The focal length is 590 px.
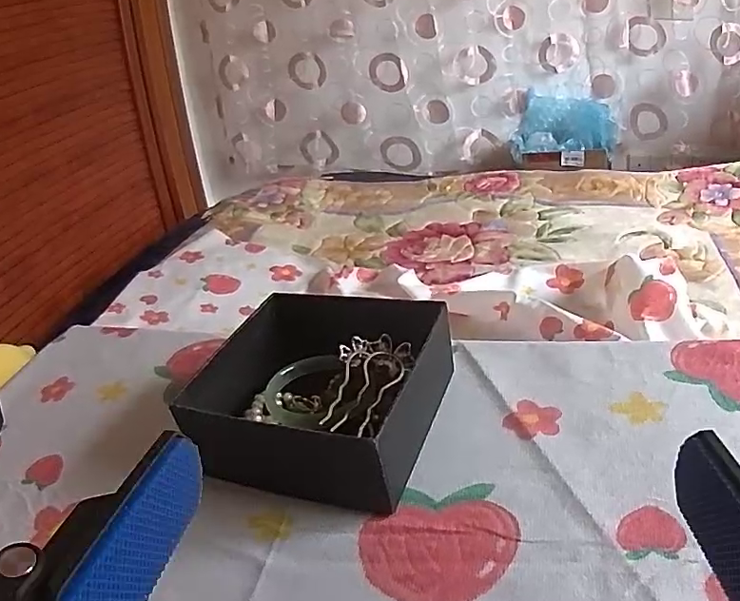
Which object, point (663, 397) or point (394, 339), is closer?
point (663, 397)

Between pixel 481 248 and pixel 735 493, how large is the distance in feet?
3.647

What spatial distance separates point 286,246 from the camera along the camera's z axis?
1.277 metres

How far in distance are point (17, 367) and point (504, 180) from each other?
3.803ft

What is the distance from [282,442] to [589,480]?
16.1cm

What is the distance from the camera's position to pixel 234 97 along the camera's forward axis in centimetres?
224.7

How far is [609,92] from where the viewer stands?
1.875 metres

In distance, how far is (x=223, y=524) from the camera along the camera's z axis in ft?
0.990

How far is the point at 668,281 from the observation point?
0.754 m

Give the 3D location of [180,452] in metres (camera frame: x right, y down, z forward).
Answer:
(-0.037, 0.029, 0.107)

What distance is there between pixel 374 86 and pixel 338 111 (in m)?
0.179

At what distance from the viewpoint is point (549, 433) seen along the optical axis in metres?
0.322

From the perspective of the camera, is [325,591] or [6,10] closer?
[325,591]

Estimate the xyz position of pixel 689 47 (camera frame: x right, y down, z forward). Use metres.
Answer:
(1.091, -0.883, 1.677)

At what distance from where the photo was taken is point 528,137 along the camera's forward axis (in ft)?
6.500

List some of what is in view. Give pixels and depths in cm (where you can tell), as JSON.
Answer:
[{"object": "pale green bangle", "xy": [300, 391]}, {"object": "black open box", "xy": [300, 443], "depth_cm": 28.3}]

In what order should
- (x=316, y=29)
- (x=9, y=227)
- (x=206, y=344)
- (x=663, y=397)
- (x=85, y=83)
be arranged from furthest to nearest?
(x=316, y=29) > (x=85, y=83) > (x=9, y=227) > (x=206, y=344) > (x=663, y=397)

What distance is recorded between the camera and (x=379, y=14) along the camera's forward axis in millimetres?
1943
